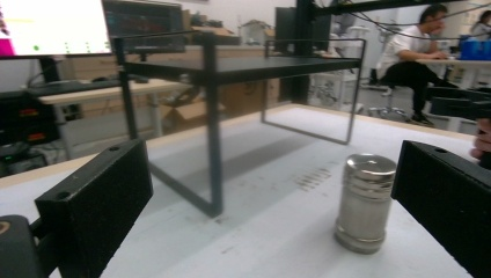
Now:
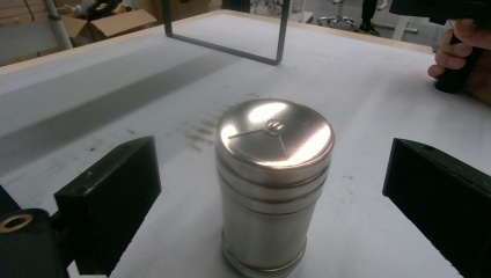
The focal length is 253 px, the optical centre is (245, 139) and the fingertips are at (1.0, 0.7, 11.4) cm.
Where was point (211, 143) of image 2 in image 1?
[312, 187]
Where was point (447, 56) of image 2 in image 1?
[481, 142]
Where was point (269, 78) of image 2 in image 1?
[343, 152]
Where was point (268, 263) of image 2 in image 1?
[363, 234]
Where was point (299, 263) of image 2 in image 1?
[380, 243]
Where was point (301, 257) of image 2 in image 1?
[382, 241]
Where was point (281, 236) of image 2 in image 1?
[372, 216]
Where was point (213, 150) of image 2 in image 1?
[315, 190]
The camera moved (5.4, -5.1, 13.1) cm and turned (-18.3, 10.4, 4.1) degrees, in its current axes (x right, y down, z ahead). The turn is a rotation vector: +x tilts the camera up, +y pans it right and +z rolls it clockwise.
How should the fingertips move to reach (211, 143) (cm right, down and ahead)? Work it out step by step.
Same point in image 1: (312, 187)
Lens distortion: small
With the camera's turn undone = (312, 187) rotated by (18.3, -10.4, -4.1) degrees = (264, 102)
Shift in x = 264 − 211 = 53 px
Pixels from centre = 264 − 245 = 19 px
Depth = (focal length × move right − pixels from centre × move ahead) ÷ shift = (253 × 5.4 − 19 × 13.1) ÷ 53 = (1366.2 − 248.9) ÷ 53 = 1117.3 ÷ 53 = 21.1 cm
Right of the camera = (x − centre x) × depth ÷ focal length = (211 − 245) × 21.1 ÷ 253 = -2.8 cm
Down from the camera = (y − centre y) × depth ÷ focal length = (143 − 139) × 21.1 ÷ 253 = 0.3 cm
From the fingertips = (right, down, depth) − fingertips = (-2.8, 0.3, 21.1) − (1.0, 0.7, 11.4) = (-3.8, -0.4, 9.7) cm
Between the fingers? no
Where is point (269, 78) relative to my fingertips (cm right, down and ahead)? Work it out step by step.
Same point in image 1: (343, 152)
Lens distortion: small, but the parallax is too slight for a reliable depth
Depth ≈ 30.1 cm
Right of the camera = (x − centre x) × depth ÷ focal length = (269 − 245) × 30.1 ÷ 253 = 2.9 cm
Down from the camera = (y − centre y) × depth ÷ focal length = (78 − 139) × 30.1 ÷ 253 = -7.3 cm
From the fingertips = (right, down, depth) − fingertips = (2.9, -7.3, 30.1) − (1.0, 0.7, 11.4) = (1.9, -8.0, 18.7) cm
Between the fingers? no
